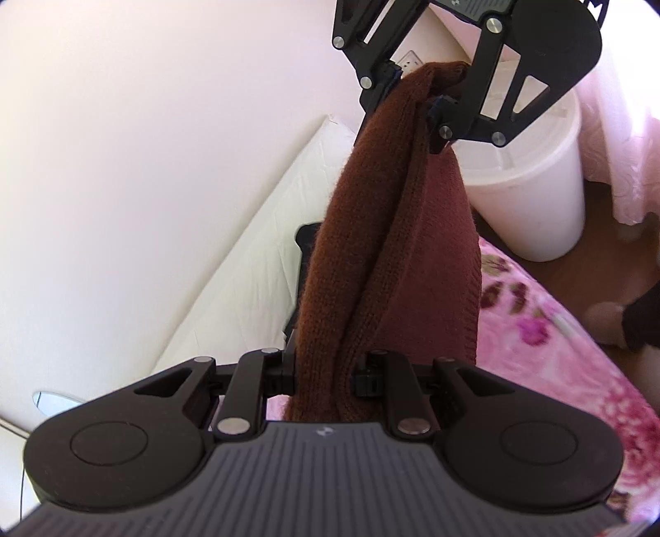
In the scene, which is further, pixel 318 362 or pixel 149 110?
pixel 149 110

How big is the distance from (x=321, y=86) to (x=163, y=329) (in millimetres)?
1010

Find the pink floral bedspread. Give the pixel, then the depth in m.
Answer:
(578, 372), 0.352 m

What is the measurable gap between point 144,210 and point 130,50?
50.5cm

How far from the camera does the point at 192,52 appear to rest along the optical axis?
65.6 centimetres

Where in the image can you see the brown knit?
(396, 256)

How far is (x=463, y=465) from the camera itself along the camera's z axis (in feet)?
0.148

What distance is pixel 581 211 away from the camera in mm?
714

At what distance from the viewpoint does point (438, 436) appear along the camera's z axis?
0.057m

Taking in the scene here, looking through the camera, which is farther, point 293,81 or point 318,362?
point 293,81

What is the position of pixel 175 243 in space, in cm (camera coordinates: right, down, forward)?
(-48.3, -6.6, 91.2)

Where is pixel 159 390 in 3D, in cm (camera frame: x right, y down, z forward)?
(-5.0, 3.8, 7.7)

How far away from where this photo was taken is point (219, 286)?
2.781 feet

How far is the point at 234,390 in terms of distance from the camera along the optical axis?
0.077 meters

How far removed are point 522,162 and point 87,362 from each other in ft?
5.494

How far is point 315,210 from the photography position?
77.9cm

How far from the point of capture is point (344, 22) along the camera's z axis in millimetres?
130

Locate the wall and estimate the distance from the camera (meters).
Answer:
(144, 145), 0.739 meters

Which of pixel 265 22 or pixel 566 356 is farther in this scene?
pixel 265 22

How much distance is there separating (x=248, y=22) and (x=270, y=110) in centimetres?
29.3
